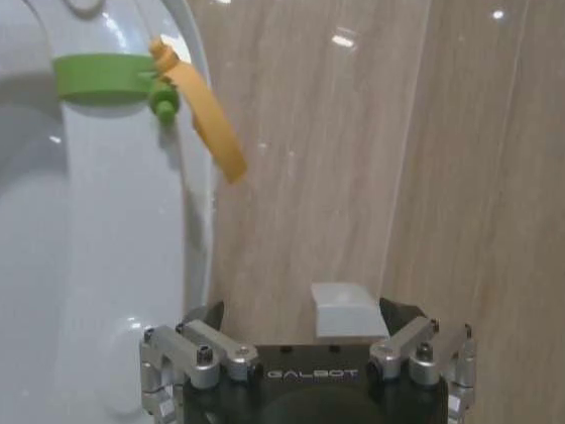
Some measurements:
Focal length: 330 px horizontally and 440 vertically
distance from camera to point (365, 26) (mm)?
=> The camera is 594mm from point (365, 26).
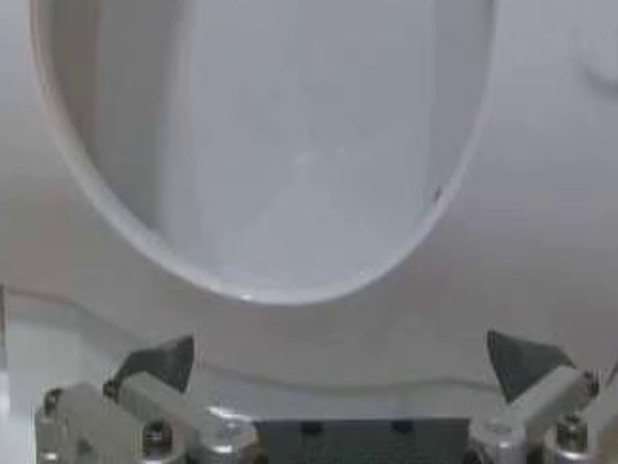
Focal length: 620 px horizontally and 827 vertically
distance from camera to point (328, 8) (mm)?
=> The camera is 346mm from point (328, 8).
